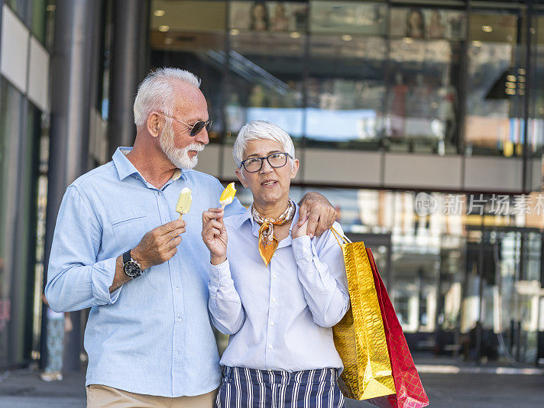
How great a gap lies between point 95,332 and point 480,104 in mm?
16329

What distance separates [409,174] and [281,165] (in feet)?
49.8

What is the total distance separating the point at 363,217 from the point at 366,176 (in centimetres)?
91

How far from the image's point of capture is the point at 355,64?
58.9ft

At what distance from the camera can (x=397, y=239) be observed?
686 inches

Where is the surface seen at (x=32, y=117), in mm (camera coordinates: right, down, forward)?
(-3627, -1313, 12772)

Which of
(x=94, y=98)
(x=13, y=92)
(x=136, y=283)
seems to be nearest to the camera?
(x=136, y=283)

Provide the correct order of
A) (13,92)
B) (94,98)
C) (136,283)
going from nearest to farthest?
(136,283)
(13,92)
(94,98)

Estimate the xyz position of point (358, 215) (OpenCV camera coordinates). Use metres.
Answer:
(1.79, 0.23, 17.31)

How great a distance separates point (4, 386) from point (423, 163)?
1043 centimetres

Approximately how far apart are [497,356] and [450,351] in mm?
954

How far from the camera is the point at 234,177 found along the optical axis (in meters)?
17.5

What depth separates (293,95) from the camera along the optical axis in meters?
17.7

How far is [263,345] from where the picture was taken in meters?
2.74

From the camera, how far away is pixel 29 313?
12937 mm

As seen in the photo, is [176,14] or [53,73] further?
[176,14]

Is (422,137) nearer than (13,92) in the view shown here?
No

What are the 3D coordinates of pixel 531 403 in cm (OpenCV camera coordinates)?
(314, 242, 1017)

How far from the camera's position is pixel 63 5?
12111 mm

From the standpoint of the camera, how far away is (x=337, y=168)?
17536 mm

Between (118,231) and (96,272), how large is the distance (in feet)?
0.68

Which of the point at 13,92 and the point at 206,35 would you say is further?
the point at 206,35

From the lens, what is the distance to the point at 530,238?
1696 cm
